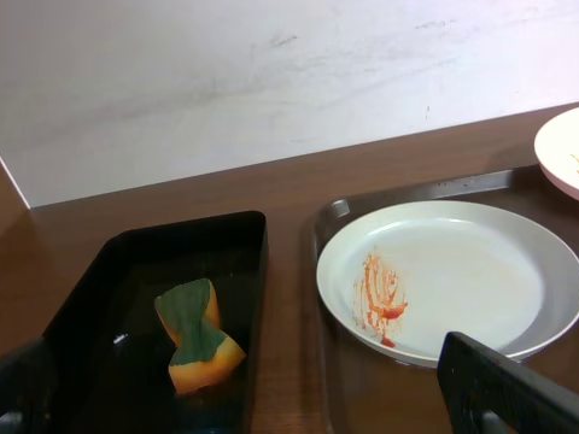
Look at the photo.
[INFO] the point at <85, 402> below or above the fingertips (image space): below
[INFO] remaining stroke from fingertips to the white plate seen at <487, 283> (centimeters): 18.1
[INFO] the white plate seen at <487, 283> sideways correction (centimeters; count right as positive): 18.7
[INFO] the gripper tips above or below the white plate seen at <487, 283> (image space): below
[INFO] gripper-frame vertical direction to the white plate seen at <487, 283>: down
